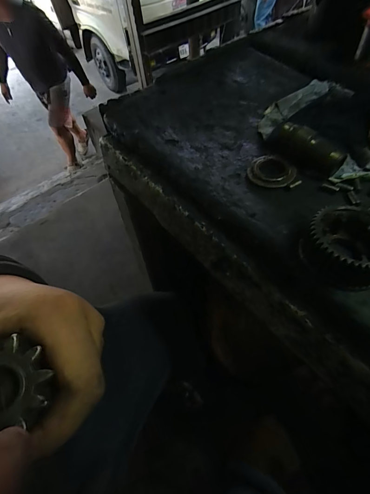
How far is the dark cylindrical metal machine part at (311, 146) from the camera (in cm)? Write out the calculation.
Edges: (274, 127), (338, 169)
Actual size ≈ 7.7 cm
Size in the image = √((338 - 274)² + (169 - 127)²) = 77 px
Focal length ≈ 270 px
Depth = focal length × actual size / size in the image = 270 × 7.7 / 77 = 27.0 cm
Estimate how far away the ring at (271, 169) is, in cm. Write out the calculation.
Edges: (246, 171), (296, 171)
Actual size ≈ 5.3 cm
Size in the image = 296 - 246 = 50 px
Depth = focal length × actual size / size in the image = 270 × 5.3 / 50 = 28.6 cm
